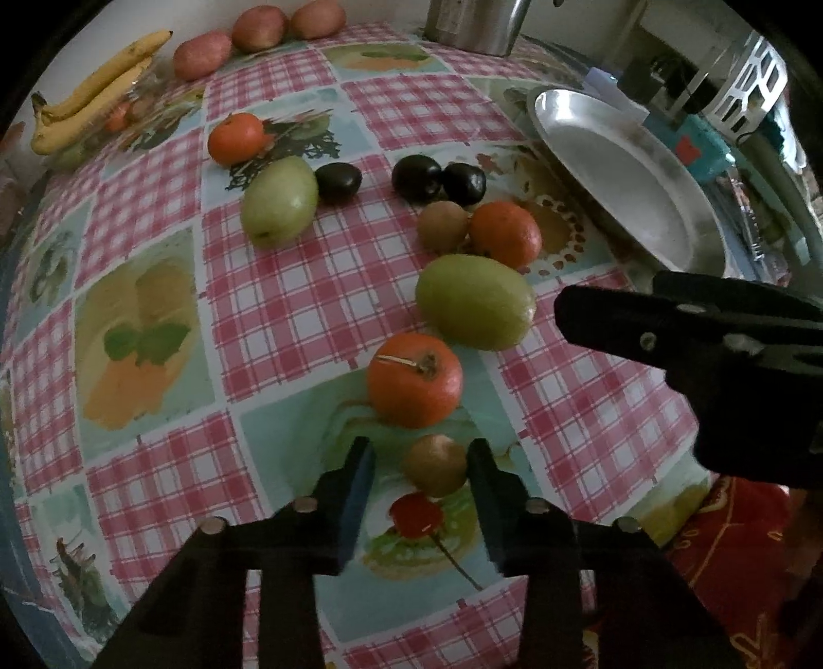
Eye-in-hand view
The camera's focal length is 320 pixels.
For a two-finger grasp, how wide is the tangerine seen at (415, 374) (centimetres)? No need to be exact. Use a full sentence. A gripper closing on the tangerine seen at (415, 374) needs an opening of about 4 cm.
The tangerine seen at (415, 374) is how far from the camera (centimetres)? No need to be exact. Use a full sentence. In this image, the depth of the tangerine seen at (415, 374) is roughly 11 cm.
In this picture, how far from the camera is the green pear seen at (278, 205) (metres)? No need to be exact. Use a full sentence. The camera sees the green pear seen at (278, 205) at a depth of 0.12 m.
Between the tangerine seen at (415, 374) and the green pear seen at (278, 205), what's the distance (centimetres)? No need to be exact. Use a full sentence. Going straight from the tangerine seen at (415, 374) to the green pear seen at (278, 205) covers 10 cm.
